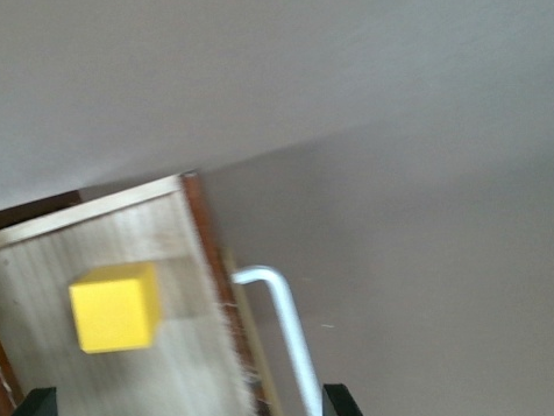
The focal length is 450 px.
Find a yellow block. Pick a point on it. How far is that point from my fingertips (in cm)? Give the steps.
Where the fingertips would meet: pixel (190, 394), depth ≈ 16.4 cm
Yellow block: pixel (115, 303), depth ≈ 27.5 cm
Ahead = object depth - fingertip depth = 27.5 - 16.4 = 11.1 cm
Right of the fingertips ≈ -5.3 cm
Down from the fingertips ≈ -1.5 cm
Distance = sqrt(ahead^2 + right^2 + down^2) = sqrt(11.1^2 + (-5.3)^2 + (-1.5)^2) = 12.4 cm
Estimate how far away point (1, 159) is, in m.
0.461
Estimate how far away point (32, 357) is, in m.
0.314
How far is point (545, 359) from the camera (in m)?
0.445
